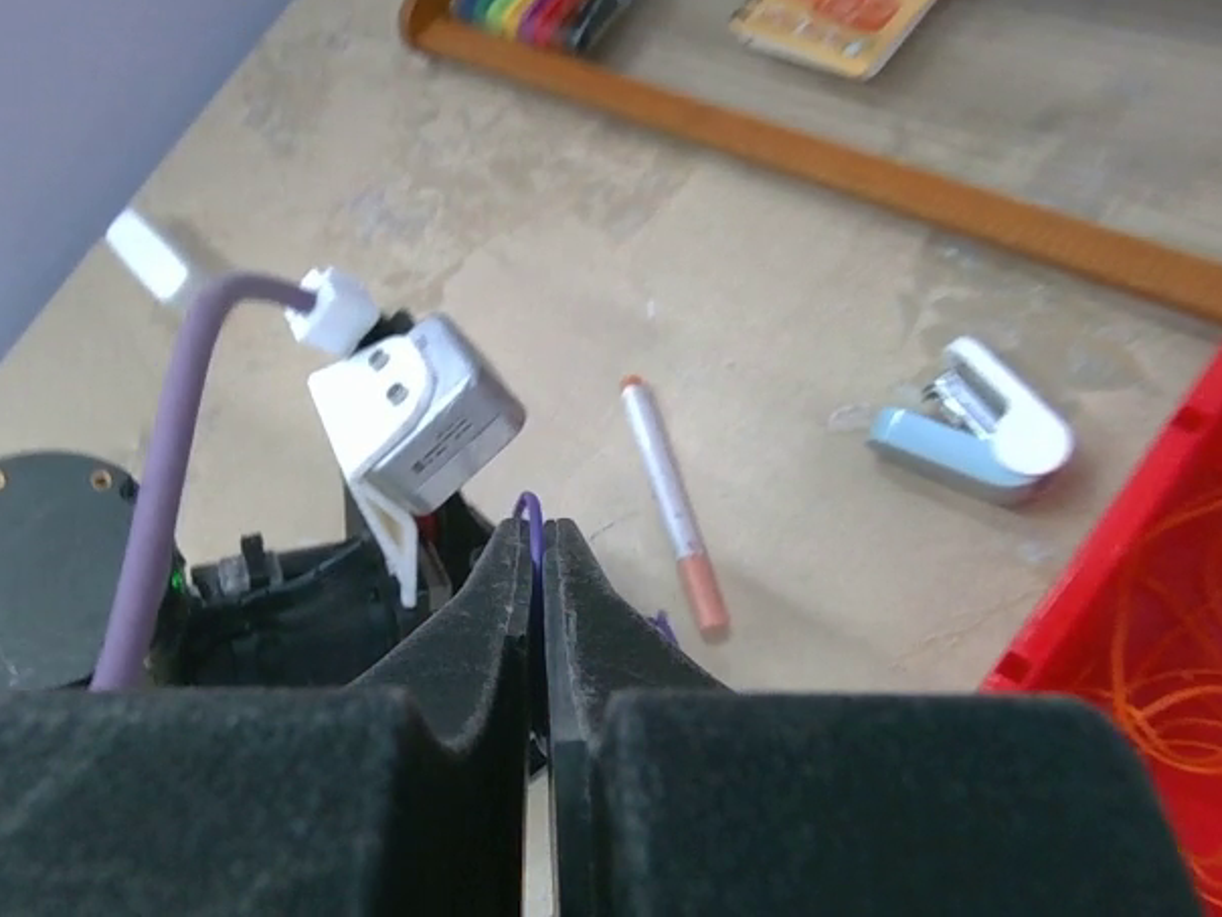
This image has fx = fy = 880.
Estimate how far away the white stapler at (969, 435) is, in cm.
35.0
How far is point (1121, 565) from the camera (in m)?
0.256
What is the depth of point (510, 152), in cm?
51.1
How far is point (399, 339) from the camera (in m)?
0.237
